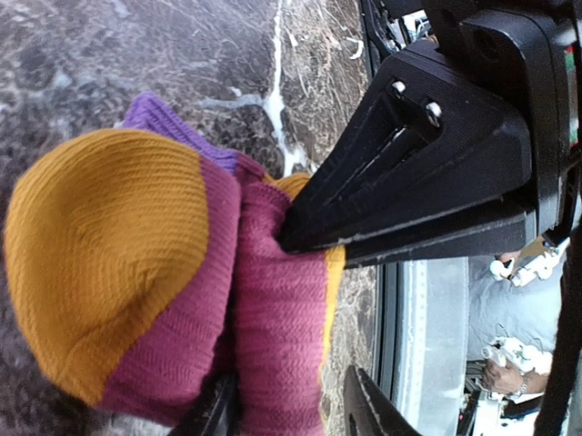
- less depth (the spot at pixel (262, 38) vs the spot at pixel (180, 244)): The spot at pixel (180, 244)
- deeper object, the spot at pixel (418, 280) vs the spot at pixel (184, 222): The spot at pixel (418, 280)
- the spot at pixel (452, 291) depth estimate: 16.3 inches
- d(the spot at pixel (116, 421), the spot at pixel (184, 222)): 2.4 inches
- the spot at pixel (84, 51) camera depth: 2.8 inches
